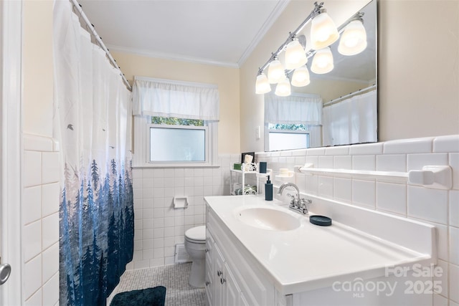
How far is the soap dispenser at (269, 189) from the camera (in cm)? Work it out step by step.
Opposite edges: (268, 175), (268, 200)
Physical size ≈ 19.5 cm
Size in the image = 200 − 175 = 25 px
Focal length ≈ 190 px
Depth = focal length × physical size ÷ size in the image = 190 × 19.5 ÷ 25 = 148.2 cm
